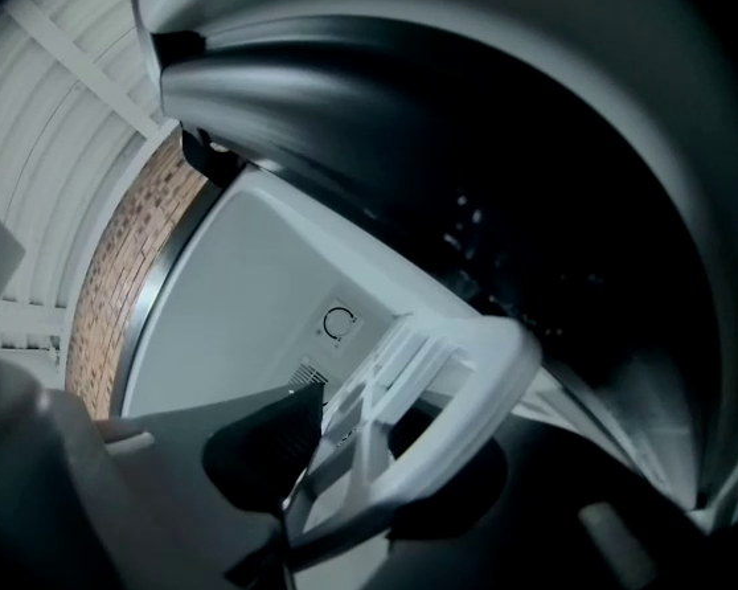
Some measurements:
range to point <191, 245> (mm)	83
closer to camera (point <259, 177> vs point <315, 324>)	point <259, 177>
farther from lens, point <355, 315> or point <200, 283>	point <355, 315>
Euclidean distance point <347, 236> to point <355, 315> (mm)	197
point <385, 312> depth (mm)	270
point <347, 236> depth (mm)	90
